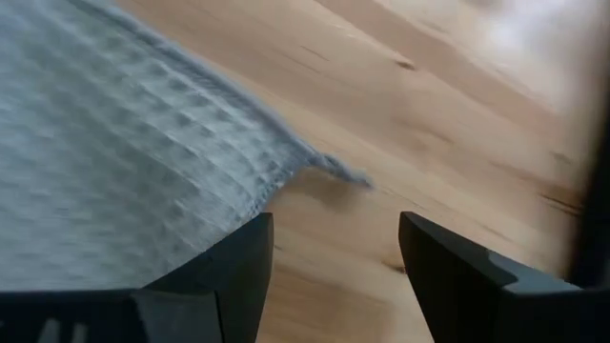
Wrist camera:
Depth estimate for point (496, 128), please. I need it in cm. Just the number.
15.5
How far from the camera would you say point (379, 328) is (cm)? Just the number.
12.8
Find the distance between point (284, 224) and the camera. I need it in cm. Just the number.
11.9
